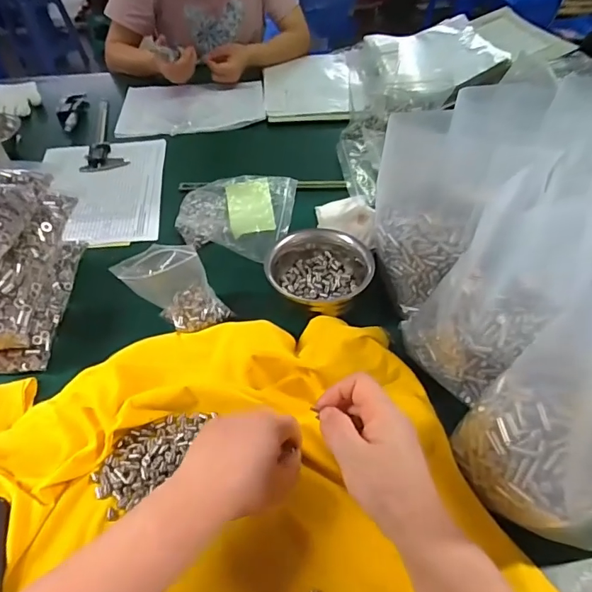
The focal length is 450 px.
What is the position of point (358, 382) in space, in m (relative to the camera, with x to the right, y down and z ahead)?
(0.046, 0.063, 0.329)

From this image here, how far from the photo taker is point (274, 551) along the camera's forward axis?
368mm

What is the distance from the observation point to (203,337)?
0.519m

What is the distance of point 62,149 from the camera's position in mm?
830

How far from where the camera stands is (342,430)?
312 millimetres

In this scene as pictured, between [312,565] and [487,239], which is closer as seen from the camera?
[312,565]

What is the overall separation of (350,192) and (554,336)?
1.270ft

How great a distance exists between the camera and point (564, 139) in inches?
18.99

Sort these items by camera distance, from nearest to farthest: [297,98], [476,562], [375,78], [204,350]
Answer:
[476,562] → [204,350] → [375,78] → [297,98]

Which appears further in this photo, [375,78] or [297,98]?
[297,98]

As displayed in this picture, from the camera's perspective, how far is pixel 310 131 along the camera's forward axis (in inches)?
33.88

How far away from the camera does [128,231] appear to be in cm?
67.0

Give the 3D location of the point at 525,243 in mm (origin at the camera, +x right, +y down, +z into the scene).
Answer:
(221, -51, 434)

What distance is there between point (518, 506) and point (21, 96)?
116.1 centimetres

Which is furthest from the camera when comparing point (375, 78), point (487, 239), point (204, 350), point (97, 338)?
point (375, 78)

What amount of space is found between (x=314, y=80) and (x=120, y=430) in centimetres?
87.4

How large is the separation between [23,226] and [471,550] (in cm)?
52.2

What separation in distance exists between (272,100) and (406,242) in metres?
0.605

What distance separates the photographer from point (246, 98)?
0.948 m

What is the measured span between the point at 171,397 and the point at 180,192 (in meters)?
0.420

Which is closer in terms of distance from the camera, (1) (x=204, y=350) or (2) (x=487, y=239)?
(2) (x=487, y=239)

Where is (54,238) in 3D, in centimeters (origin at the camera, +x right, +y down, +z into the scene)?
(-28.2, -6.6, 52.6)

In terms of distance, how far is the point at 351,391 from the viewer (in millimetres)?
327
